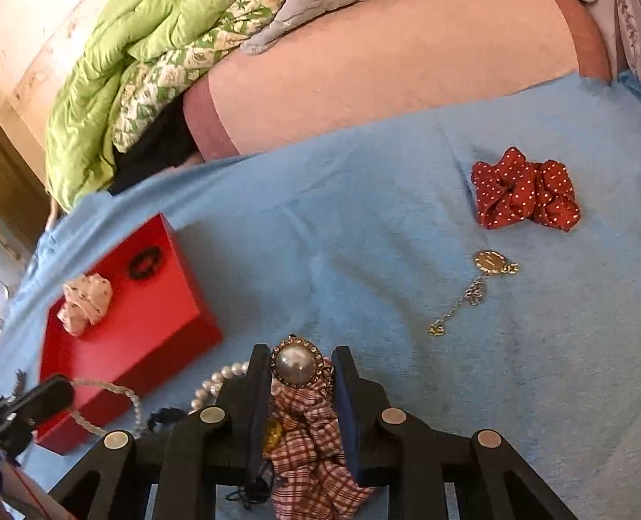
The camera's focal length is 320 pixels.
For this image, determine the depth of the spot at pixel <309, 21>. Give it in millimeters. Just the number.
402
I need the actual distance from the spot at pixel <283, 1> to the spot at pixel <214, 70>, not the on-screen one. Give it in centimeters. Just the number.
17
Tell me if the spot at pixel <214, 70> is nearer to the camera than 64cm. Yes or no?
Yes.
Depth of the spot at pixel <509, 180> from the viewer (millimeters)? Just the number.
215
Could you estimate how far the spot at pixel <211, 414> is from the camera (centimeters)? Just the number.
7
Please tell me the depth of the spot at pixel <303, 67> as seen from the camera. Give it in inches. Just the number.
17
